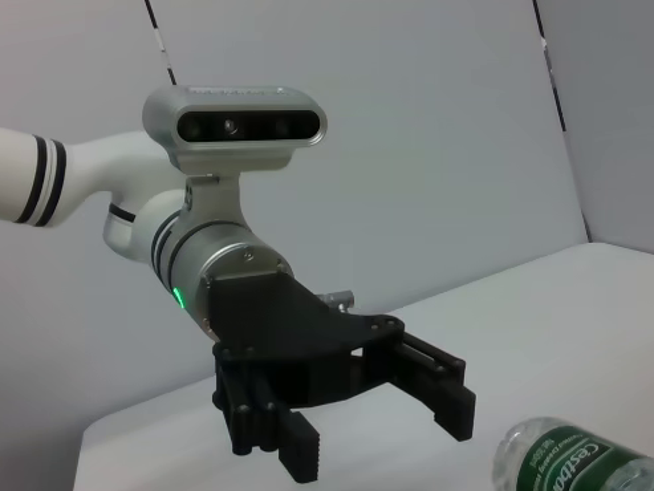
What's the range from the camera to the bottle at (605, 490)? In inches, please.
14.3 in.

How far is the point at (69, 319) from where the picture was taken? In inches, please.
32.3 in.

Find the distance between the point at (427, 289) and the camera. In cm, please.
91.3 cm.

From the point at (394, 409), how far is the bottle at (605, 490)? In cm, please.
29.7 cm.

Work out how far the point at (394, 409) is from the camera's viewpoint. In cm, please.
65.1 cm.

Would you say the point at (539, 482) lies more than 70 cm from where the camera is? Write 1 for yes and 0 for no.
0

